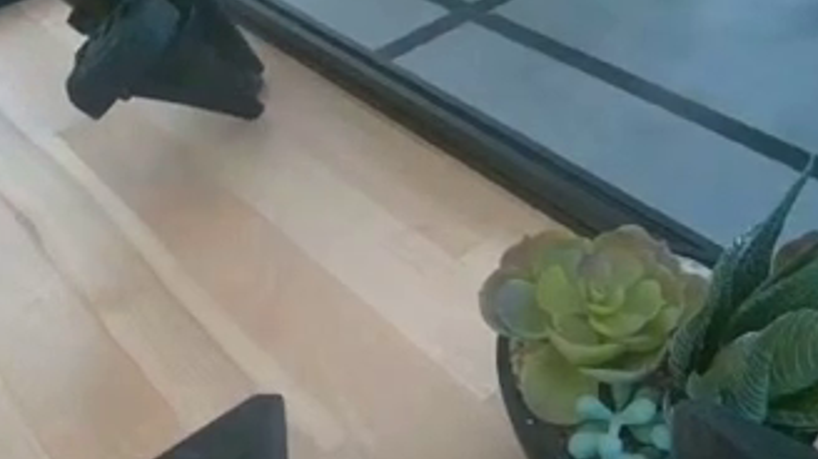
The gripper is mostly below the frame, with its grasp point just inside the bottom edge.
Seen from the wrist camera, the potted succulent located at <632, 330> is offset from the fingertips by 0.053 m right.
The axial distance from the jaws to the potted succulent located at <632, 330> is 0.125 m.
